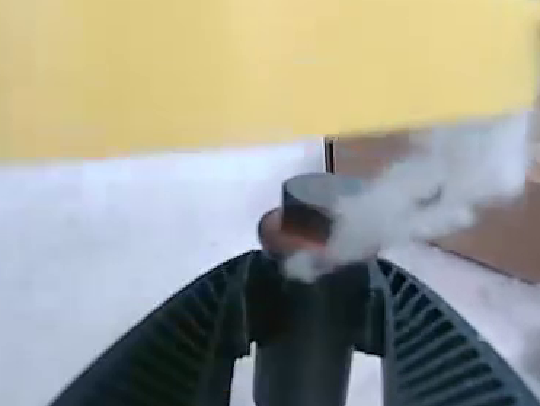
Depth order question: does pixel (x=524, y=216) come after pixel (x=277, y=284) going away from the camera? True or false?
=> True.
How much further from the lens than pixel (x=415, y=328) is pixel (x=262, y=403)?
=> ~2.7 cm.
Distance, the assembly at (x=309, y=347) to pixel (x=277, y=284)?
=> ~1.4 cm.
